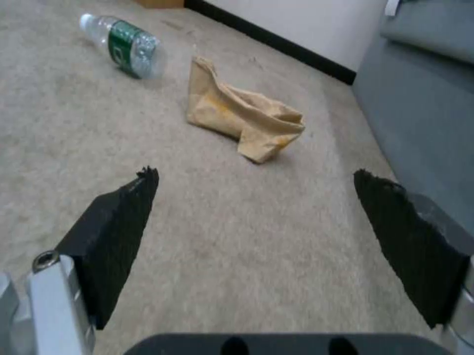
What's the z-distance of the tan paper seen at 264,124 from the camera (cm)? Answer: 35.8 cm.
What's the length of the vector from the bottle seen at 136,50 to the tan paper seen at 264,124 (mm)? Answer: 234 mm.
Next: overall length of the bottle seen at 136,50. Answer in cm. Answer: 17.8 cm.
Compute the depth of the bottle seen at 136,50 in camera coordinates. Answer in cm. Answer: 39.3 cm.
